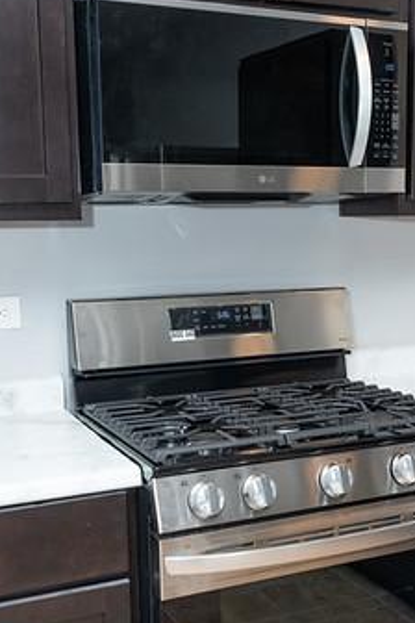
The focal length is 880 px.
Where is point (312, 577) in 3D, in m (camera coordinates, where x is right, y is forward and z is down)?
(0.21, 1.76, 0.54)

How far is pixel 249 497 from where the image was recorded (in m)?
1.68

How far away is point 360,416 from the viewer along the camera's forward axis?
1.97m

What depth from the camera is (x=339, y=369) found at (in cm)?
250

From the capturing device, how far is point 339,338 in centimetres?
249

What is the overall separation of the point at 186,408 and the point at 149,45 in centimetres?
82

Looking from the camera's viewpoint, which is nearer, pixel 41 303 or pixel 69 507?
pixel 69 507

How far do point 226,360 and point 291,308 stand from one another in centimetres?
24

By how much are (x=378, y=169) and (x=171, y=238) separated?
58cm

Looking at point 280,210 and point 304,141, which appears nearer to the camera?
point 304,141

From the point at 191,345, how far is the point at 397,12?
3.18 feet

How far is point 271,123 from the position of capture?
6.56 feet

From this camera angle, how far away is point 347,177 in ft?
6.84

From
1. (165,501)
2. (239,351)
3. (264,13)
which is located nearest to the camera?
(165,501)

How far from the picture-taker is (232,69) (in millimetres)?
1956

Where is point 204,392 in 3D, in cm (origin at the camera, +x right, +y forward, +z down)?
(-1, 232, 21)

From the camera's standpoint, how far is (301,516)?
173 cm

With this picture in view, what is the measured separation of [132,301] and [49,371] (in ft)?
0.90

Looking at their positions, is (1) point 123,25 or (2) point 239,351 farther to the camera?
(2) point 239,351

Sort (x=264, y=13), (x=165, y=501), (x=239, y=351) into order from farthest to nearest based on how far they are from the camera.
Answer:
(x=239, y=351) > (x=264, y=13) > (x=165, y=501)

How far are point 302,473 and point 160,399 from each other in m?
0.59

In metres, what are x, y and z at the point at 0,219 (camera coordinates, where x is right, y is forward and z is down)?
(-0.44, 1.92, -0.19)

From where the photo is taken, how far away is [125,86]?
187cm
